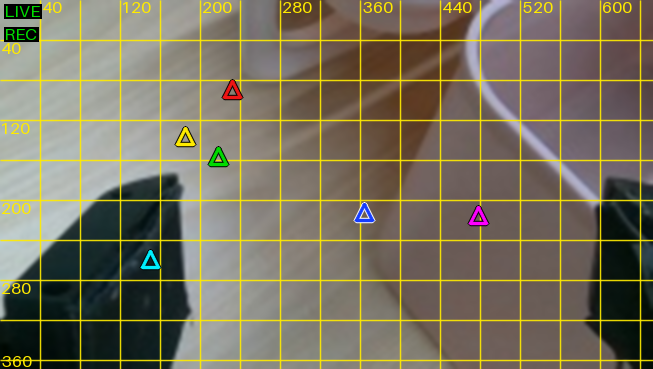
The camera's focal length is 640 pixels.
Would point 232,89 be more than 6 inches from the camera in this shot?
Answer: yes
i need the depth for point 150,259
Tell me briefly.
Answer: Somewhere near 3.2 inches.
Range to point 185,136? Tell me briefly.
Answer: I'd estimate 10.9 inches.
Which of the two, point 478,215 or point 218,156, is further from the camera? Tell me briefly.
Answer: That would be point 218,156.
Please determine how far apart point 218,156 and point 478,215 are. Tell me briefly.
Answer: That's roughly 5.3 inches.
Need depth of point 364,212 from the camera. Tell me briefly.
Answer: Estimated at 10.7 inches.
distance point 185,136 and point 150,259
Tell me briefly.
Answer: It's about 7.9 inches.
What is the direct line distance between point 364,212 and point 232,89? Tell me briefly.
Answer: ~3.3 inches
